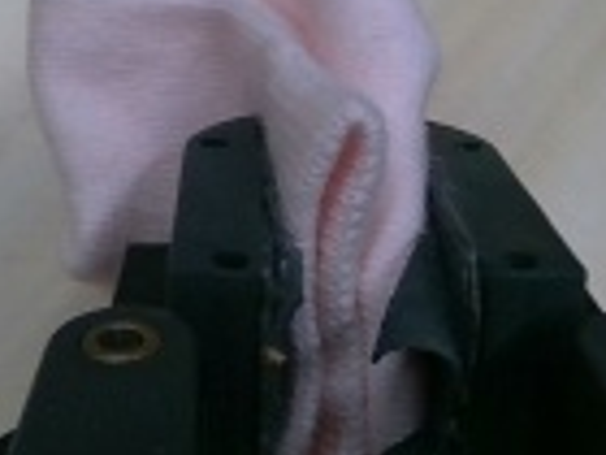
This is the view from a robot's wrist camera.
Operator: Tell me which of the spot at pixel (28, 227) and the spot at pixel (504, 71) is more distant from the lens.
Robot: spot at pixel (504, 71)
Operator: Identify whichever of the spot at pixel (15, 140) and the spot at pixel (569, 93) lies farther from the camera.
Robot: spot at pixel (569, 93)
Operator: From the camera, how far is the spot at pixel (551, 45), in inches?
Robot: 7.2
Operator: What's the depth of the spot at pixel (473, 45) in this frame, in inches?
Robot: 7.0
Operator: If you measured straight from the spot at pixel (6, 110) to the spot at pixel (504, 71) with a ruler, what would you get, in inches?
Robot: 3.6
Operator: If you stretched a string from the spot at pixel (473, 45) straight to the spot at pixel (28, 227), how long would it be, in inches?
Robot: 3.5
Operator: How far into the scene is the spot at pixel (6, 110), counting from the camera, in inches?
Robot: 6.1
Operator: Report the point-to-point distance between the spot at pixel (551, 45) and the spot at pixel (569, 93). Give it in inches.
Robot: 0.4
